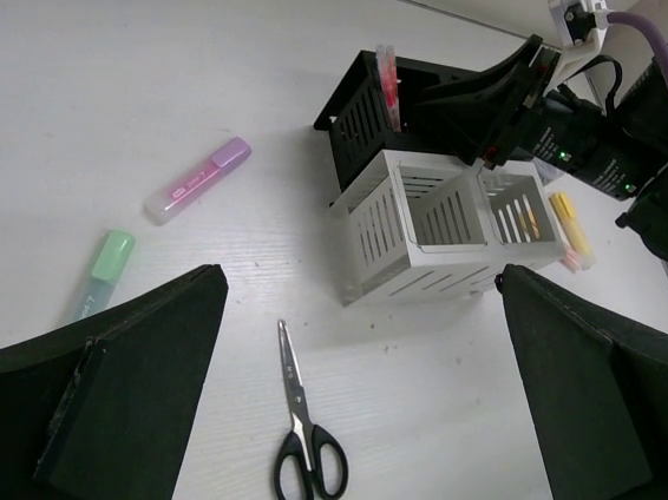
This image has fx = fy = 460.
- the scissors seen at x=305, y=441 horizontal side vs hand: left
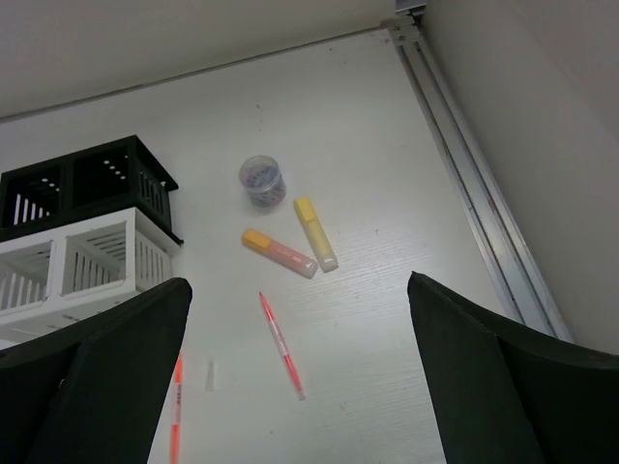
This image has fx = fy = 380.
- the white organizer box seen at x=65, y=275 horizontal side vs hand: left
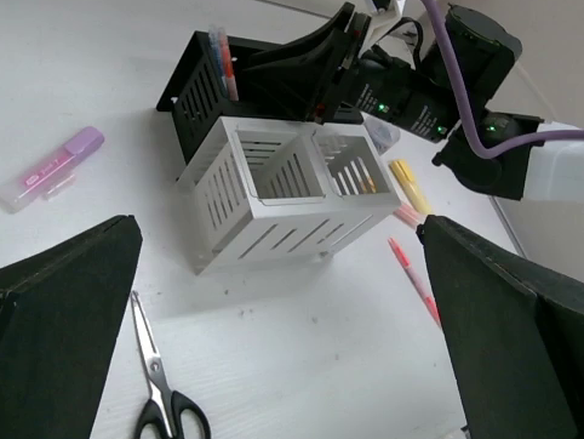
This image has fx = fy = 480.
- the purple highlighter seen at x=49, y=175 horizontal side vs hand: left
